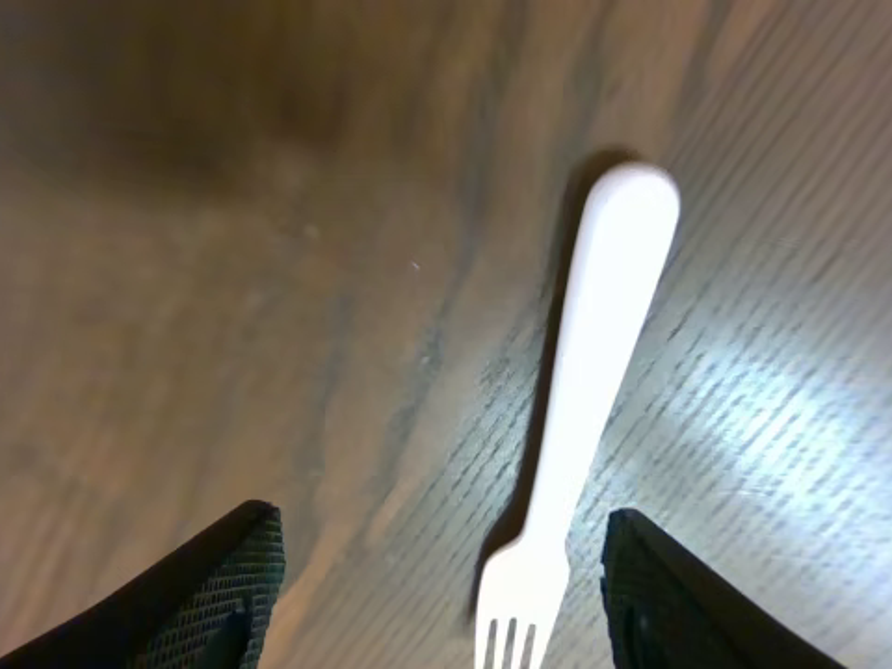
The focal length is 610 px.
Prompt: Please estimate how far the white plastic fork lies ahead of the gripper tips along its pointing axis. Round it. Don't use digits.
Response: Seven centimetres.

Prompt: Looking at the wrist camera feed, what's the up/down separation between the white plastic fork and the gripper's pointing line? Round it. Don't use digits.
Response: Four centimetres up.

Prompt: Is the white plastic fork located at the right of the gripper, in this picture? Answer yes or no.
Response: Yes.

